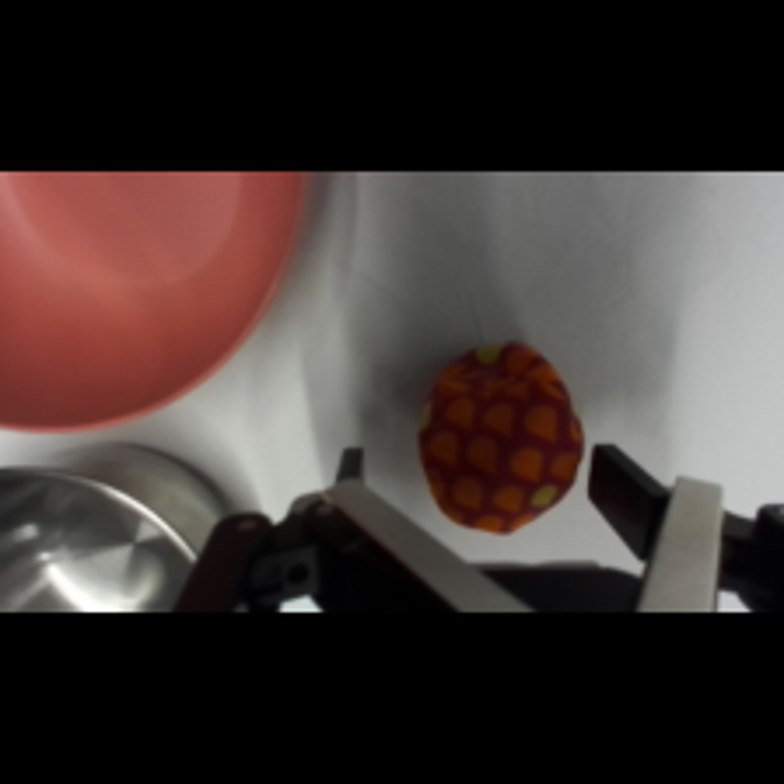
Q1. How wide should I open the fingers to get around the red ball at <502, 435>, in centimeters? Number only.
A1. 5.0

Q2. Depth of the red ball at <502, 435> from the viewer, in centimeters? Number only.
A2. 13.2

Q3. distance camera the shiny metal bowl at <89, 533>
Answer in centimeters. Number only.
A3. 20.9

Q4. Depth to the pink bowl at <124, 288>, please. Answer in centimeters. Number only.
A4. 17.3

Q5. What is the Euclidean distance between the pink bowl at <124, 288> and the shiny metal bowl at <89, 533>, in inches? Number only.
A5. 4.9

